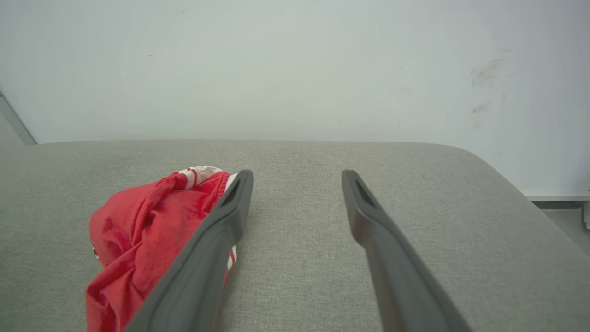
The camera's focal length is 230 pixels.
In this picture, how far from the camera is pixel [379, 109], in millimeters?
Around 590 millimetres
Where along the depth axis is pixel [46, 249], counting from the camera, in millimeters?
Around 252 millimetres
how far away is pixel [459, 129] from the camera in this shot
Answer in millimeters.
Around 607 millimetres
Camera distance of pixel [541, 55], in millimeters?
Around 500 millimetres
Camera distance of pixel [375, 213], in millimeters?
Around 79 millimetres
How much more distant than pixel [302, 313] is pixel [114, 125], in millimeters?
Around 464 millimetres
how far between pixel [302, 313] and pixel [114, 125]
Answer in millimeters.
Around 761 millimetres
